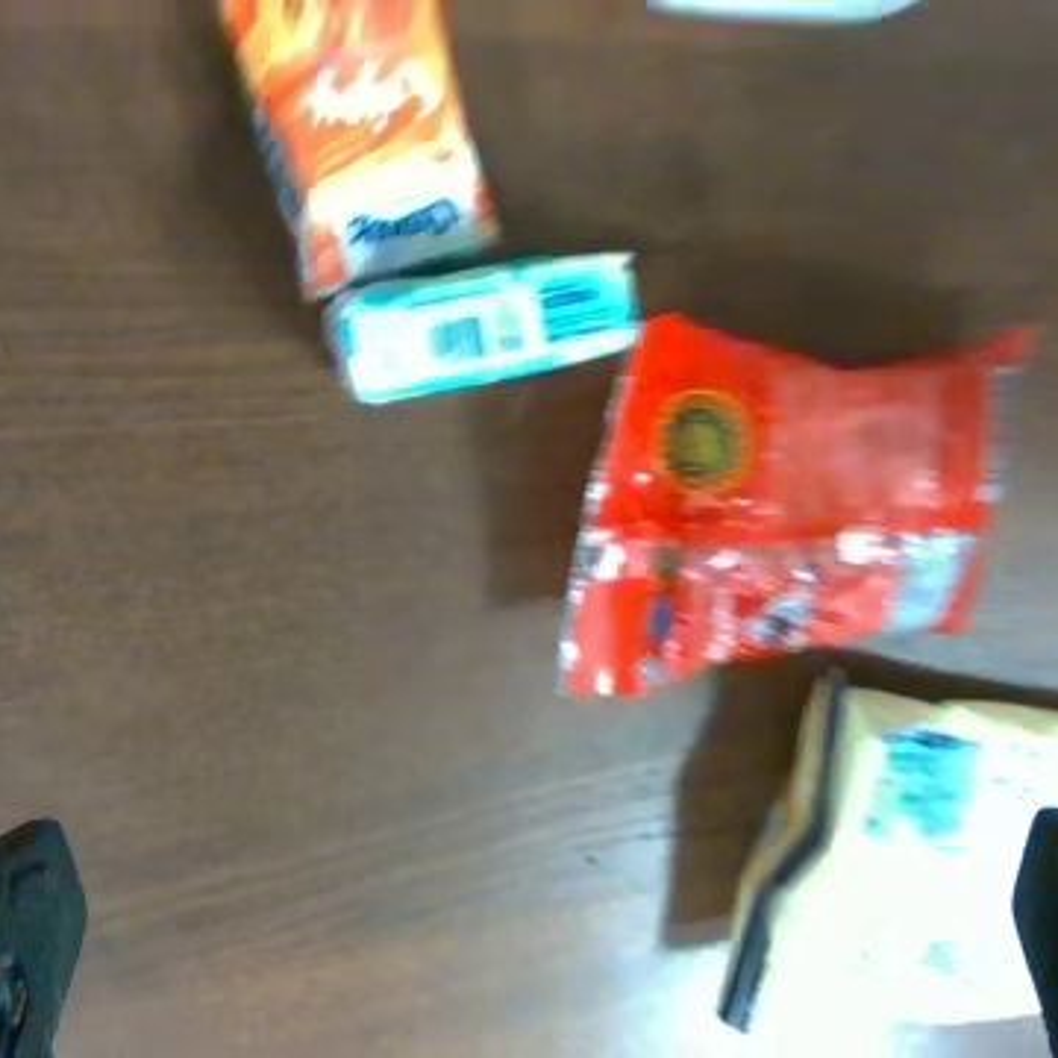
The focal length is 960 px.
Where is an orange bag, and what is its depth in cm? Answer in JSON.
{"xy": [365, 145], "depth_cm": 23.8}
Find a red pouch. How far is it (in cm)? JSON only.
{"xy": [792, 498], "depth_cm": 28.2}
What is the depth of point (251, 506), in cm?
27.8
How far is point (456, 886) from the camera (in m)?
0.32
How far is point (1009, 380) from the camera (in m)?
0.35
